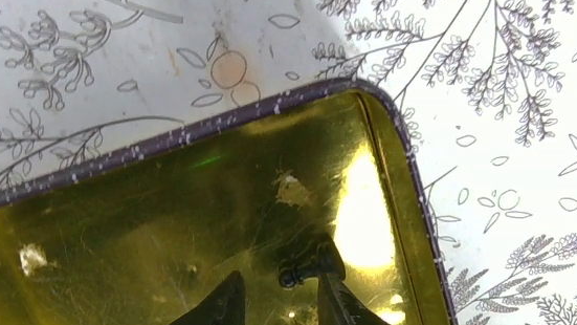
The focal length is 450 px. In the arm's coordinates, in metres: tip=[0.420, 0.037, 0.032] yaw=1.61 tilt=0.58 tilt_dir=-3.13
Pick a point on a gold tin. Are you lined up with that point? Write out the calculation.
Gold tin: at (53, 269)
Spot straight below the gripper: (282, 259)
Error right in the picture ≈ -0.086 m
Error up in the picture ≈ -0.002 m
Picture right, in the arm's axes = (cos(yaw), sin(yaw)) = (cos(1.61), sin(1.61)) = (-0.039, 0.999)
Picture up, in the arm's axes = (-sin(yaw), cos(yaw)) = (-0.999, -0.039)
Move = error right × picture right + error up × picture up = -0.086 × (-0.039, 0.999) + (-0.002) × (-0.999, -0.039) = (0.005, -0.086) m
Target = tip + move = (0.420, 0.037) + (0.005, -0.086) = (0.425, -0.049) m
Length of the move = √(0.005² + (-0.086)²) = 0.086 m
Lined up (within 0.02 m)? 0.086 ≥ 0.02, so no
